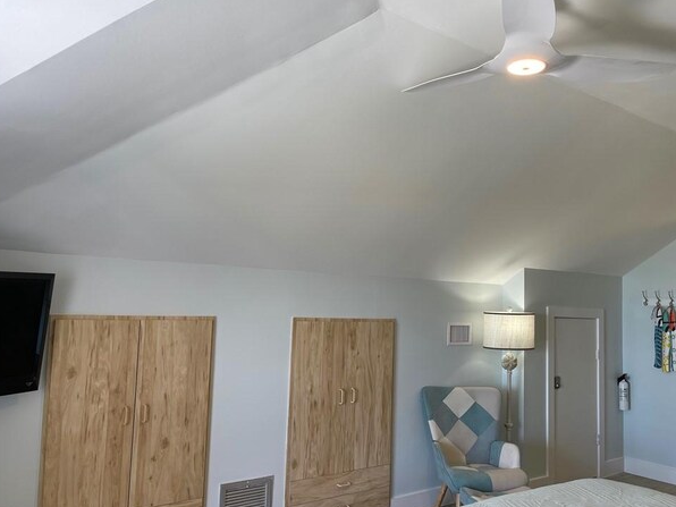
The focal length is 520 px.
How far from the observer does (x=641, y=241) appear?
16.4 ft

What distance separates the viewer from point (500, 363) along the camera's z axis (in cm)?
476

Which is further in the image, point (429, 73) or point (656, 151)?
point (656, 151)

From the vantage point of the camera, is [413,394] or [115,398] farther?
[413,394]

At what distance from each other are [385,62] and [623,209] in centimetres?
297

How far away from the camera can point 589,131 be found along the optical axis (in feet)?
10.3

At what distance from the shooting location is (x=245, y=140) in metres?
2.48

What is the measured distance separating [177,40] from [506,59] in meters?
1.07

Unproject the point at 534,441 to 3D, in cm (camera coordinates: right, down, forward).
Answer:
(175, 168, 463)

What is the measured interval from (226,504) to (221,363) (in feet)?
2.93

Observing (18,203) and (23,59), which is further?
(18,203)

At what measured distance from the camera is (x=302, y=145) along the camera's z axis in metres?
2.63

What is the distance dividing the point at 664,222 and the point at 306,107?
156 inches

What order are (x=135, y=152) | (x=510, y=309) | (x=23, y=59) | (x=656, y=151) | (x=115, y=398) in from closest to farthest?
(x=23, y=59) → (x=135, y=152) → (x=115, y=398) → (x=656, y=151) → (x=510, y=309)

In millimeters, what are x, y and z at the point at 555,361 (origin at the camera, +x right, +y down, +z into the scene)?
(2029, 1007, 4865)

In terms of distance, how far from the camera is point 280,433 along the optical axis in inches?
138

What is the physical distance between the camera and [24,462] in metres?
2.64

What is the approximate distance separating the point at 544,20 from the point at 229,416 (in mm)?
2798

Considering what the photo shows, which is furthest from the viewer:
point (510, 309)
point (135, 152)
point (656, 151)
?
point (510, 309)

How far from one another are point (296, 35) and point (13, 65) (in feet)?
3.11

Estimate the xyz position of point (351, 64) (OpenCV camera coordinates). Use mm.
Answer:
(55, -808, 2224)

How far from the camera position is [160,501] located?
303 cm

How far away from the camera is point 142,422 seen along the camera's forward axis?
117 inches
